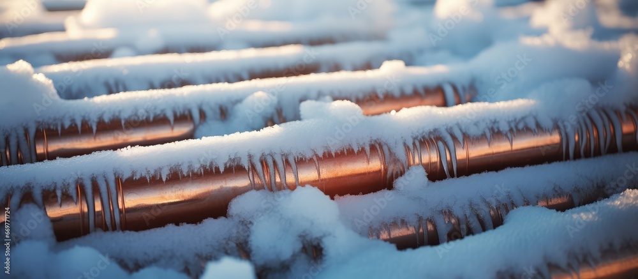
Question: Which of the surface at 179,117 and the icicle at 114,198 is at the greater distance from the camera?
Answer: surface at 179,117

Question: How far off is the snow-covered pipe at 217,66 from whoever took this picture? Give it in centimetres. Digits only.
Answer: 31.4

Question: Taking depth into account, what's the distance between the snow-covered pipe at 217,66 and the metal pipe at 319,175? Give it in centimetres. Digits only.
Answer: 14.1

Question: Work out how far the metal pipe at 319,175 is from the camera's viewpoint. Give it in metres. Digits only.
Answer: 0.214

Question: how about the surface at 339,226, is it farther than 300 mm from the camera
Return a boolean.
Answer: false

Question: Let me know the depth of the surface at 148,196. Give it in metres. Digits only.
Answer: 0.197

